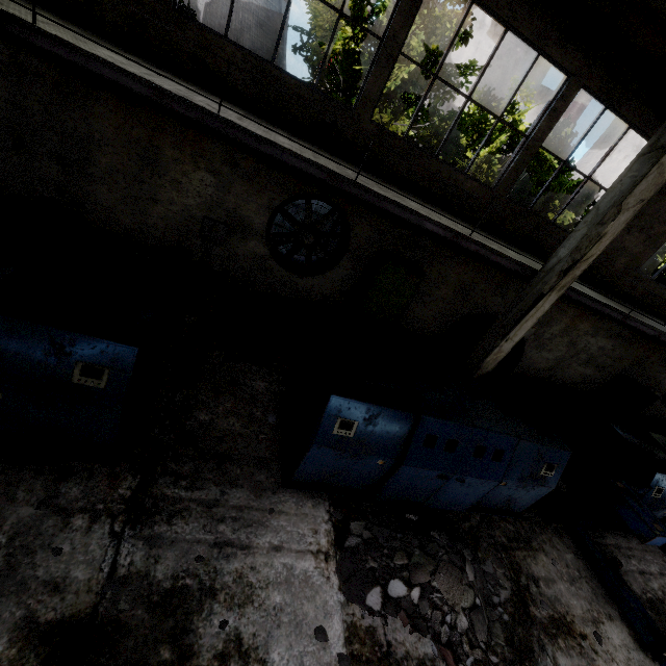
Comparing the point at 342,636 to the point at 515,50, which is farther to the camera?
the point at 515,50

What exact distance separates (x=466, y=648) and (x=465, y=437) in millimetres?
2737

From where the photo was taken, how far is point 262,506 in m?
4.85

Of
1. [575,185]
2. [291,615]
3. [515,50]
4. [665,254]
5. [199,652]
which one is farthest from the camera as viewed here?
[515,50]

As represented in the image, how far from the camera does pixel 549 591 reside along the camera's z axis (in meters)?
5.83

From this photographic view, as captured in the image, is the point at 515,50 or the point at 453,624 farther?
the point at 515,50

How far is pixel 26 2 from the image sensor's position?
5.48 metres

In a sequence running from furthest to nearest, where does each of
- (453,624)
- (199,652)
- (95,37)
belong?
(95,37) > (453,624) > (199,652)

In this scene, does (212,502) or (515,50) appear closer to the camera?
(212,502)

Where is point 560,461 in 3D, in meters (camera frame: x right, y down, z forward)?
(4.34, 2.45, 6.36)

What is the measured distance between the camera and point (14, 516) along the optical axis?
3617mm

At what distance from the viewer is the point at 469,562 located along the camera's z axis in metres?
5.06

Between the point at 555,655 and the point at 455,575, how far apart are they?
6.78 feet

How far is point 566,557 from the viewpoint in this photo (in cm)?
664

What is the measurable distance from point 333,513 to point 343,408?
1.80m

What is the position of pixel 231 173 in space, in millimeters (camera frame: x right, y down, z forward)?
(-2329, -3667, 7645)

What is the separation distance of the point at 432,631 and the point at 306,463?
9.01ft

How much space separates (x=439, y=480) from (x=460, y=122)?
654 inches

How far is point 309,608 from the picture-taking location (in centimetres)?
412

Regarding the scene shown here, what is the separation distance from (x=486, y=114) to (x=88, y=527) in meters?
19.3

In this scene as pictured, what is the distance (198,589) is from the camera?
380 centimetres

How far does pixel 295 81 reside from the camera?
6.79 meters

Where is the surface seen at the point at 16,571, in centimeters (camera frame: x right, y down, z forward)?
(-315, 237, 331)
